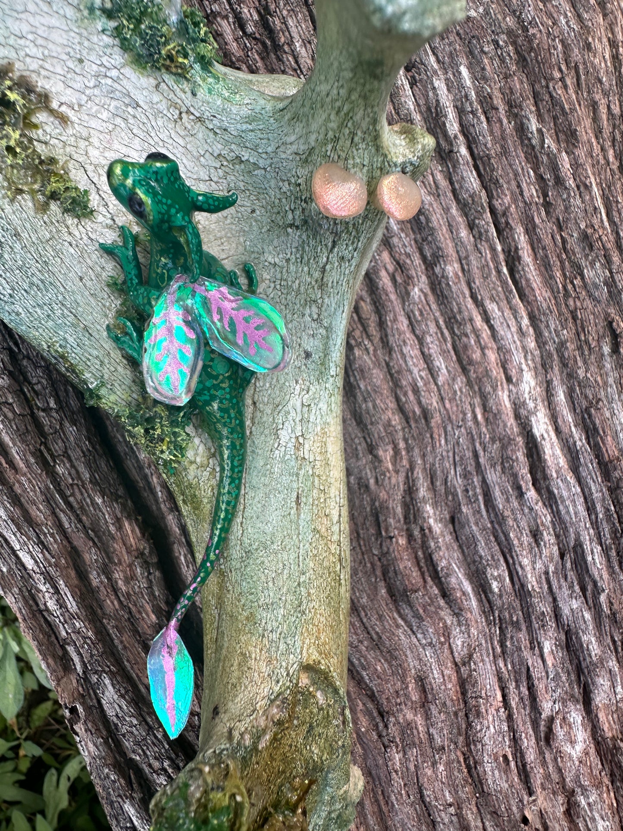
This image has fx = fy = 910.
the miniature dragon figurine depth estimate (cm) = 18
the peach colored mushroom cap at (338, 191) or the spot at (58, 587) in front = peach colored mushroom cap at (338, 191)
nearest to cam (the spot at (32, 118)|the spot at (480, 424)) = spot at (32, 118)
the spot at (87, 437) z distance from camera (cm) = 23
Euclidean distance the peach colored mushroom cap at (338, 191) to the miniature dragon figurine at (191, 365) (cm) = 4
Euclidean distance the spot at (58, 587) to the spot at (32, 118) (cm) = 11
